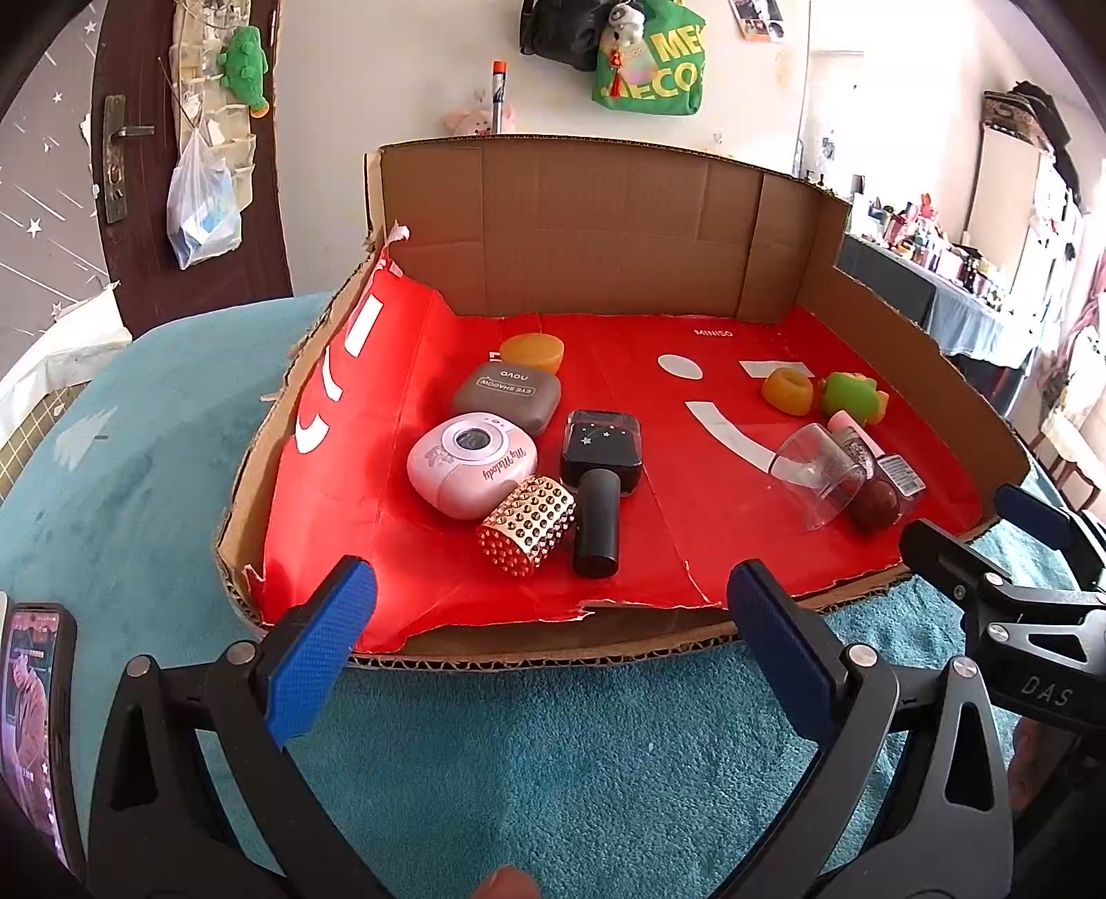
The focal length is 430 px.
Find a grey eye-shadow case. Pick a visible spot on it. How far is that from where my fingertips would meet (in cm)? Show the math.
Where the fingertips would meet: at (548, 553), depth: about 13.1 cm
Grey eye-shadow case: at (509, 398), depth: about 20.3 cm
Forward = object depth - fingertip depth = 20.3 - 13.1 = 7.2 cm
Right of the fingertips: about -1.9 cm
Down from the fingertips: about -5.5 cm
Distance = sqrt(forward^2 + right^2 + down^2) = sqrt(7.2^2 + (-1.9)^2 + (-5.5)^2) = 9.3 cm
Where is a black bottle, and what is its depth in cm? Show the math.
Pixel: (598, 478)
Opposite edges: (575, 522), (619, 525)
Apparent size = sqrt((619 - 575)^2 + (525 - 522)^2) = 44 px
Real size: about 1.7 cm
Depth = focal length * real size / apparent size = 430 * 1.7 / 44 = 16.6 cm
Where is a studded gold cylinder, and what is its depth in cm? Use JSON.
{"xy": [527, 526], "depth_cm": 14.1}
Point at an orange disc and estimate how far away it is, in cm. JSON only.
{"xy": [533, 351], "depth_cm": 24.2}
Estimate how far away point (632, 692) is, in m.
0.123
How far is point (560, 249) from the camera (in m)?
0.289
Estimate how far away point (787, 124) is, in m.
1.021
